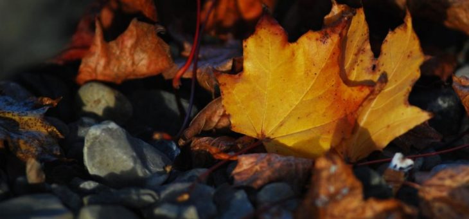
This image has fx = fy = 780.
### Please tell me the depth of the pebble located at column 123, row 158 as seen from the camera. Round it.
0.35 metres

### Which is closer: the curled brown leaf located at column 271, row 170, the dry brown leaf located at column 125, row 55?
the curled brown leaf

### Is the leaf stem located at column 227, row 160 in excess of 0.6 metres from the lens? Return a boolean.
false

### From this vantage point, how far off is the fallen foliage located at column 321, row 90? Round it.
0.35 metres

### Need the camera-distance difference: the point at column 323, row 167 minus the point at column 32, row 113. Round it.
-0.06 metres

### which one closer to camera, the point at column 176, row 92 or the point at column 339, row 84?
the point at column 339, row 84

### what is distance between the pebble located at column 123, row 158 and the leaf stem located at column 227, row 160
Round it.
0.05 metres

